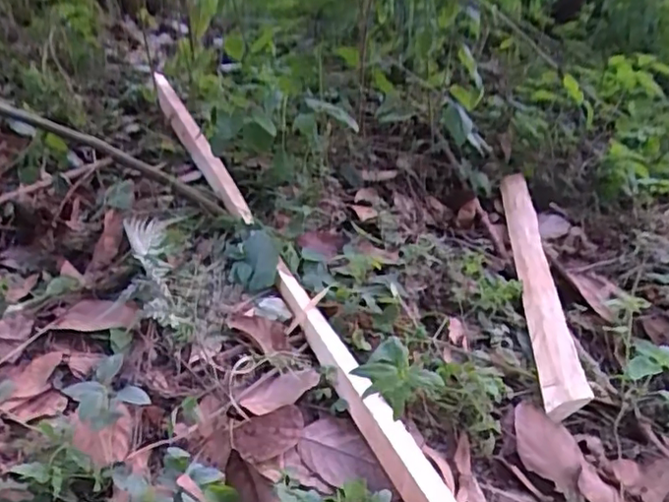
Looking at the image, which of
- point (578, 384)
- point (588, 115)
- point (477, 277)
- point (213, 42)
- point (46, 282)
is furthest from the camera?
point (213, 42)

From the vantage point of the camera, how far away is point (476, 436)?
2.363ft

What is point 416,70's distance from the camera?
4.580 ft

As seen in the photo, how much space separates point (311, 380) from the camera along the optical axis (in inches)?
28.65

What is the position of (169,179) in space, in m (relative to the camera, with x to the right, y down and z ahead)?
(-0.270, -0.117, 0.999)

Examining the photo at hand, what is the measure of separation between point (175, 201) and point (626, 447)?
0.745m

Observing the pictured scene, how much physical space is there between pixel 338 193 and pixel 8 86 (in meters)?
0.874

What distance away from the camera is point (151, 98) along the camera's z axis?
141.1 cm

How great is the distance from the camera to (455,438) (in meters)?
0.725

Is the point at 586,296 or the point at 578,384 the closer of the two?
the point at 578,384

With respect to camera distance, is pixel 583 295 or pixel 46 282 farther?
pixel 583 295

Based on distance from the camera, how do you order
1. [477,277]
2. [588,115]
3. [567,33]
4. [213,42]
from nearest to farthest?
[477,277]
[588,115]
[567,33]
[213,42]

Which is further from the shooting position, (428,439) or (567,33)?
(567,33)

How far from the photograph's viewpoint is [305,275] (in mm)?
871

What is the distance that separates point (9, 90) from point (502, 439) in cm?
132.4

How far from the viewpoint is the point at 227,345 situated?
0.780 m

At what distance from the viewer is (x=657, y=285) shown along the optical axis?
96.6 centimetres

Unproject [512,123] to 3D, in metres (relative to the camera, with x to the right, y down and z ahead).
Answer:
(0.371, -0.266, 1.289)

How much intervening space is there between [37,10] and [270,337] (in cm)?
120.7

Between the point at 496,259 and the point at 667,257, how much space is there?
284 millimetres

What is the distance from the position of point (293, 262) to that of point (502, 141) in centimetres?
60.9

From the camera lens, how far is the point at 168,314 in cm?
73.7

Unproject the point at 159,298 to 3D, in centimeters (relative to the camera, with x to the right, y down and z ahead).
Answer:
(-21.7, 5.9, 75.9)
